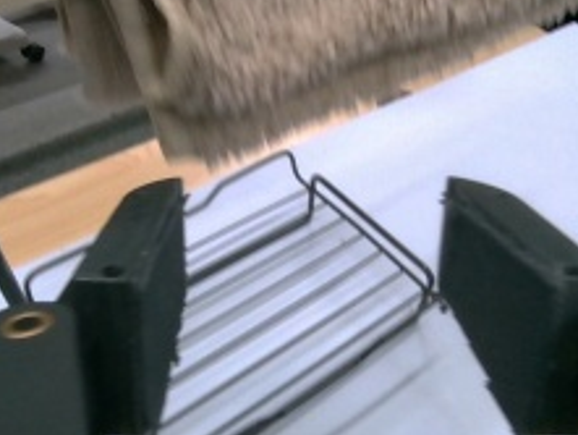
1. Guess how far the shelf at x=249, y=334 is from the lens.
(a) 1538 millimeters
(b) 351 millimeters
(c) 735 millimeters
b
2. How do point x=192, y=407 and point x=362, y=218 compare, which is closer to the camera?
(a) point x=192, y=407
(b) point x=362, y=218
a
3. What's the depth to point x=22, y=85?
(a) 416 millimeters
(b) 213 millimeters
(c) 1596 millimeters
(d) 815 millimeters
c
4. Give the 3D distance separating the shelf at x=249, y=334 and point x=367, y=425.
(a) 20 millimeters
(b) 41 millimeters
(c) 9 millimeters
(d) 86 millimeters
d
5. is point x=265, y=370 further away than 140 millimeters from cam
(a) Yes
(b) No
a
